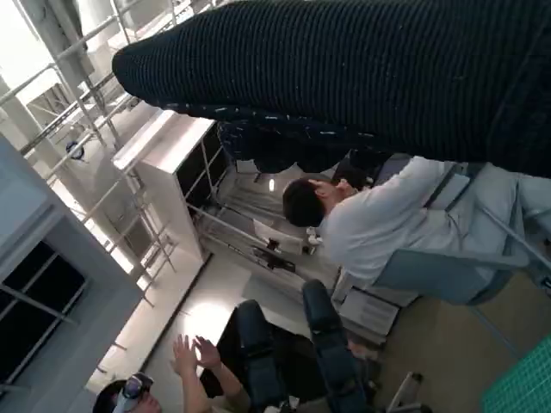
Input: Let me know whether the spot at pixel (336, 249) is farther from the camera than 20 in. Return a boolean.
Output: true
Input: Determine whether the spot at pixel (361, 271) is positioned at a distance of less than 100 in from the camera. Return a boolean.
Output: true
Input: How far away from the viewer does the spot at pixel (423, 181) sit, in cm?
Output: Roughly 116.5 cm.
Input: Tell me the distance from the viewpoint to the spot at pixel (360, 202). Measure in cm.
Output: About 123.3 cm from the camera.
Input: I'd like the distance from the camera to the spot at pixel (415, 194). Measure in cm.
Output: The camera is 117.9 cm from the spot at pixel (415, 194).
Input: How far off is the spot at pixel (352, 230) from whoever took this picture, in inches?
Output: Maybe 49.3 in.
